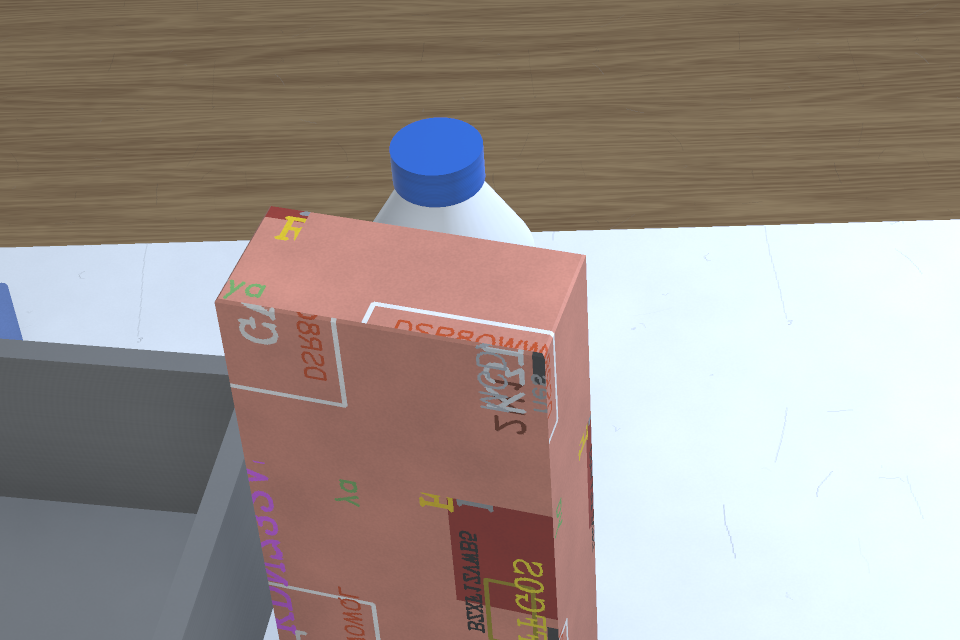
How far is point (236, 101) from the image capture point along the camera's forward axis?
6.843 ft

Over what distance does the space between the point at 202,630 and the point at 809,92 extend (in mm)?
1490

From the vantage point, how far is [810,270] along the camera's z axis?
2.755 ft

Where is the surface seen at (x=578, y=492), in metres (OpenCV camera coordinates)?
(0.029, 0.051, 0.621)

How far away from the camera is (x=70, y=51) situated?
2.165m

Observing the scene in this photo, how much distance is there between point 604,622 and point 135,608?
161 millimetres

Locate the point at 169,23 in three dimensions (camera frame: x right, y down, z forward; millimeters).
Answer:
(-322, -308, 2192)

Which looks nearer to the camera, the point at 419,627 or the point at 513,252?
the point at 513,252

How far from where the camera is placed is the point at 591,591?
667 mm

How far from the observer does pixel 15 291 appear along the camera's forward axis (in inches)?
33.78

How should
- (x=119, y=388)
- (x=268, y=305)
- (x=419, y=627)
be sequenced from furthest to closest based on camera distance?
(x=119, y=388), (x=419, y=627), (x=268, y=305)

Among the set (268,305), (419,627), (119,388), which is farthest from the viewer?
(119,388)

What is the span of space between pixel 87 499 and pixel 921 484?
29.9 centimetres

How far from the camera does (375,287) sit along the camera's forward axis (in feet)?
1.878

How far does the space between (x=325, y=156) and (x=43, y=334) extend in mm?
1186

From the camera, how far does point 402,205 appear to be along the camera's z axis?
2.232 ft

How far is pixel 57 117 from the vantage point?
2.083 meters

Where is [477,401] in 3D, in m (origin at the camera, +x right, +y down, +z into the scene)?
(-0.001, 0.022, 0.568)

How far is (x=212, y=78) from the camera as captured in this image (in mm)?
2117

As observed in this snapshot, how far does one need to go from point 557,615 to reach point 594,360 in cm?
20.3

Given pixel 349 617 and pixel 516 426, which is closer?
pixel 516 426

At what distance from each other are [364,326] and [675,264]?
306 mm
